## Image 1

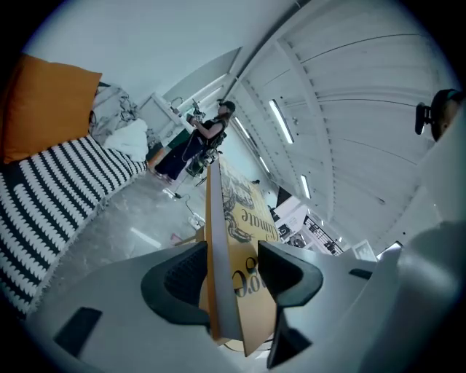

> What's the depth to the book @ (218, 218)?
0.10 m
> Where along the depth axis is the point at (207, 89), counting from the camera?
2.29 m
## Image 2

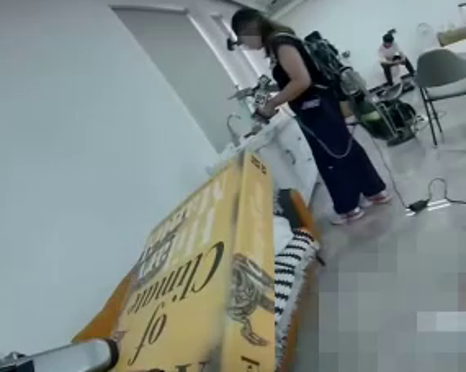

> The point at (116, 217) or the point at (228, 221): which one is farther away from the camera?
the point at (116, 217)
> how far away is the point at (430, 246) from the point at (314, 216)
0.97 m
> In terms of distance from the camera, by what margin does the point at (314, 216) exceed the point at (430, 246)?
0.91 m
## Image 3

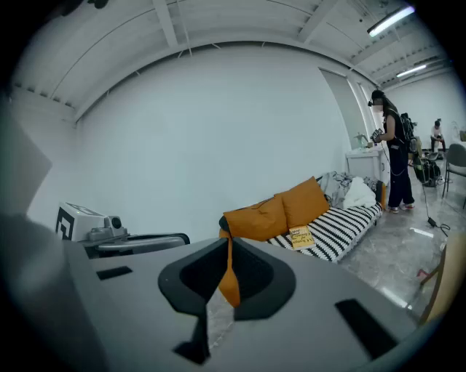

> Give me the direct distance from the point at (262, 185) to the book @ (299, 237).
0.54 m
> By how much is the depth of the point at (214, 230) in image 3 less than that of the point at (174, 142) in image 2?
0.65 m
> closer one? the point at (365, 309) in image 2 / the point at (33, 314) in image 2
the point at (33, 314) in image 2
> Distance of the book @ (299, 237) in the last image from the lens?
0.71 m
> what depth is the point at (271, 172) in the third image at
1.02 m
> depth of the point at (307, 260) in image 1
0.05 m
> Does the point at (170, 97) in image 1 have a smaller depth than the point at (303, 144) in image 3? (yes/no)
no
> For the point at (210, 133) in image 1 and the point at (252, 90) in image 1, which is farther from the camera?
the point at (252, 90) in image 1
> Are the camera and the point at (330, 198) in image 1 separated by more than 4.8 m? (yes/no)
no
